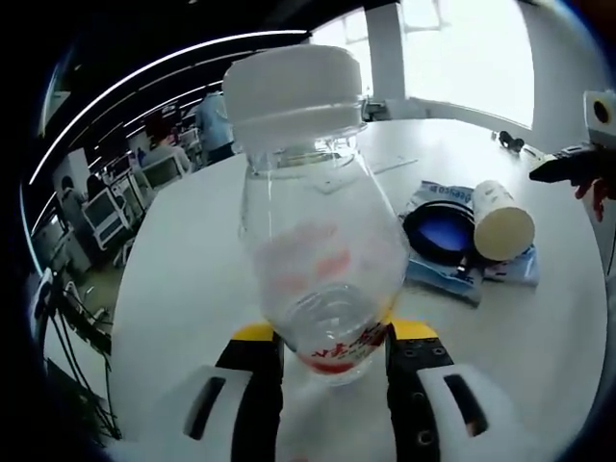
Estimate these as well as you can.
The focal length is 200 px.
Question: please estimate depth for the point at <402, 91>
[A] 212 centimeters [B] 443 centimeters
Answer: [A]

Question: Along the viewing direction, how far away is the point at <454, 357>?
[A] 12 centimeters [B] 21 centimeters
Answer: [A]

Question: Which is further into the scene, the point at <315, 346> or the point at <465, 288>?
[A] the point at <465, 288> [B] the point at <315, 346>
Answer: [A]

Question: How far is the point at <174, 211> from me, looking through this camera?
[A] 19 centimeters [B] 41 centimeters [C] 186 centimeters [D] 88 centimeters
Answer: [B]

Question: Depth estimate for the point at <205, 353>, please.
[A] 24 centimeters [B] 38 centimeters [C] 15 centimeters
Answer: [C]

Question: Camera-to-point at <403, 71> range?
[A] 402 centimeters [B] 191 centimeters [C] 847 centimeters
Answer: [B]

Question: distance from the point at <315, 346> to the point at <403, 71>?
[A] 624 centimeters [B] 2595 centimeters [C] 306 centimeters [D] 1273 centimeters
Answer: [C]

